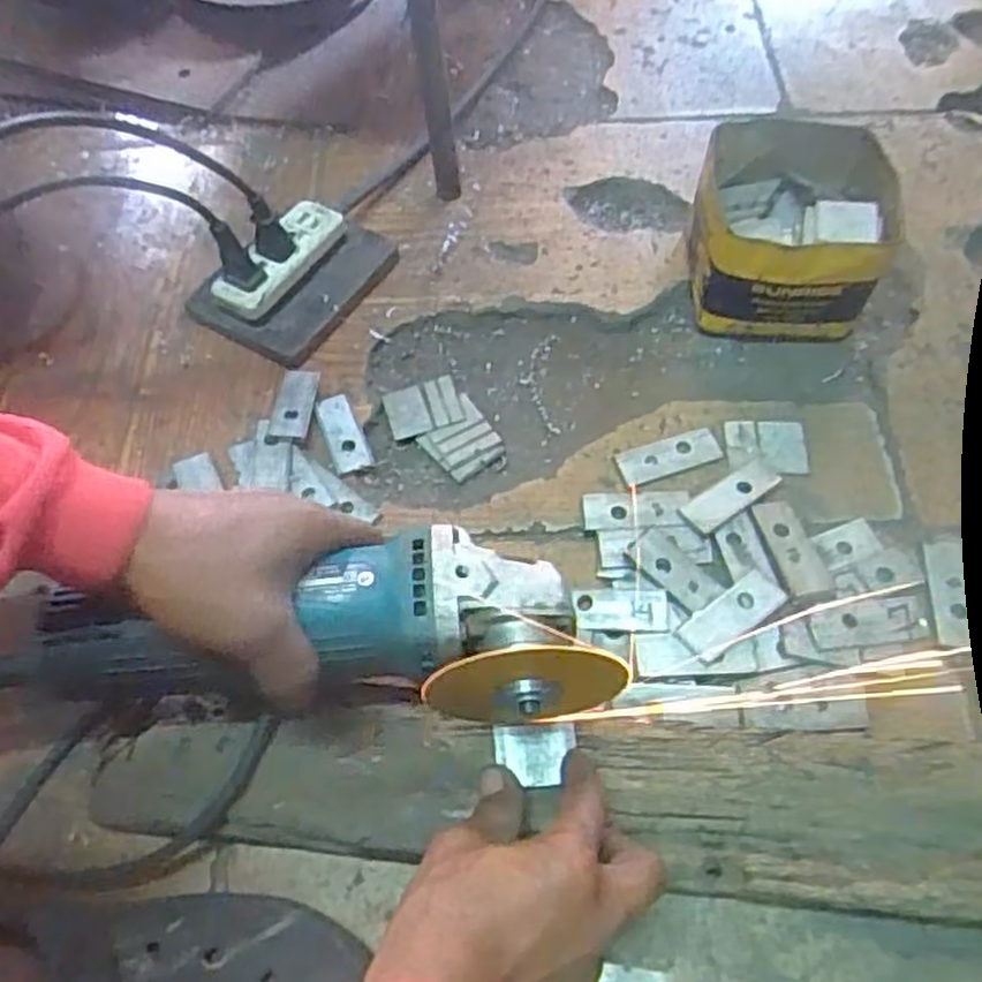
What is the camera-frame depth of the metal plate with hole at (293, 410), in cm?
56.7
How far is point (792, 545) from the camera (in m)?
0.490
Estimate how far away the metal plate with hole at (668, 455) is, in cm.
53.4
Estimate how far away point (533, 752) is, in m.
0.402
